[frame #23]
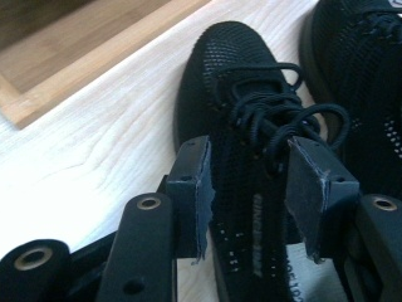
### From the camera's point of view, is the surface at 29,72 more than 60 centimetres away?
No

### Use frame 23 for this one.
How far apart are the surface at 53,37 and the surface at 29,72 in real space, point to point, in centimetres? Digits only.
4

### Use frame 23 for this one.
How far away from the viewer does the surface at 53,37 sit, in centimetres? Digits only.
28

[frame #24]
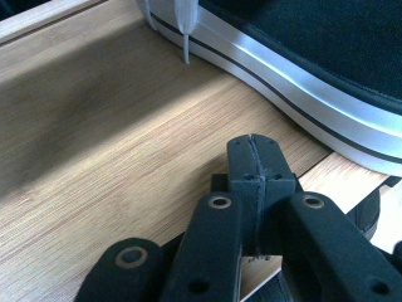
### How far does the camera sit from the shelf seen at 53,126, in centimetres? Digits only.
14

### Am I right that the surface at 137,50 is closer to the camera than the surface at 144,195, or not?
No

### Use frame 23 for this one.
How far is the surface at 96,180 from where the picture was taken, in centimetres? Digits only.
23

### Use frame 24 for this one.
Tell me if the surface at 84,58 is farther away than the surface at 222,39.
Yes

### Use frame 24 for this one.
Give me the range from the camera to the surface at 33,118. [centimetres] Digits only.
15

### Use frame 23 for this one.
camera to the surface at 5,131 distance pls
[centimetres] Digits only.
24

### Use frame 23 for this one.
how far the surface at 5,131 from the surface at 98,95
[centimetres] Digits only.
8

